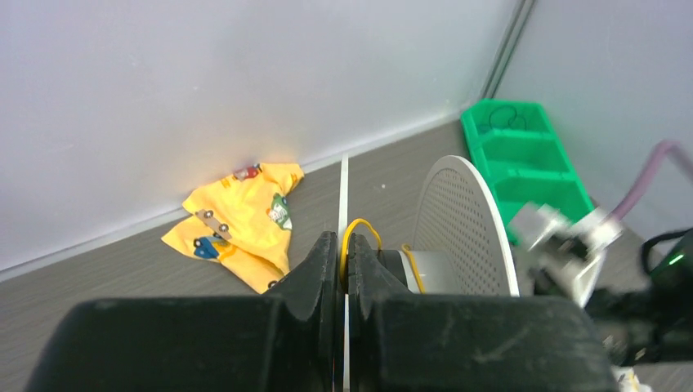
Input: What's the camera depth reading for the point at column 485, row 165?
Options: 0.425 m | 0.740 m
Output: 0.740 m
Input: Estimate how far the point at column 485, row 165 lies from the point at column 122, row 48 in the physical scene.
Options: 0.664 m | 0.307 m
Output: 0.664 m
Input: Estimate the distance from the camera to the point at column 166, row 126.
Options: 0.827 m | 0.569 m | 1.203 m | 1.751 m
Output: 0.569 m
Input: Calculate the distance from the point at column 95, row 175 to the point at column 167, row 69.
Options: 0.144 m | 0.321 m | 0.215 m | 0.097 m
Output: 0.215 m
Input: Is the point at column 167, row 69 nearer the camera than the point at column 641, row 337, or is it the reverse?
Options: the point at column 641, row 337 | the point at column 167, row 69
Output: the point at column 641, row 337
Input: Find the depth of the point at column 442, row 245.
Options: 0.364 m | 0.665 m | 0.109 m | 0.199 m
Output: 0.199 m
